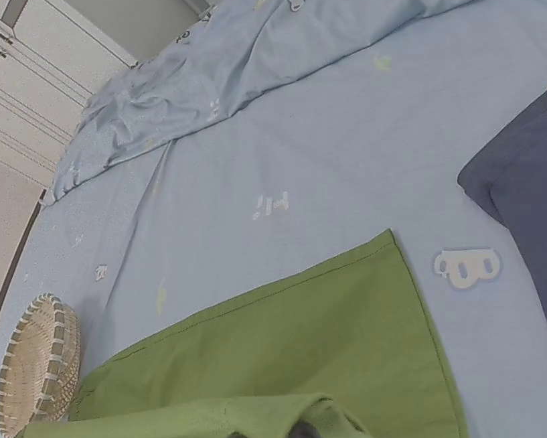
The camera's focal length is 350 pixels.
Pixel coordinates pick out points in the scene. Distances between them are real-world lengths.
Q: From the spot at pixel (x=166, y=0), how far is the spot at pixel (x=262, y=146)? Round it.
A: 130 centimetres
Q: Order the spot at pixel (x=122, y=327) and the spot at pixel (x=144, y=241) by distance to the camera: which is closest?
A: the spot at pixel (x=122, y=327)
Q: nearer the camera? the spot at pixel (x=166, y=0) or the spot at pixel (x=262, y=146)
A: the spot at pixel (x=262, y=146)
Q: If I'm looking through this camera, how far away is the spot at pixel (x=203, y=207)? Round it.
A: 49 centimetres
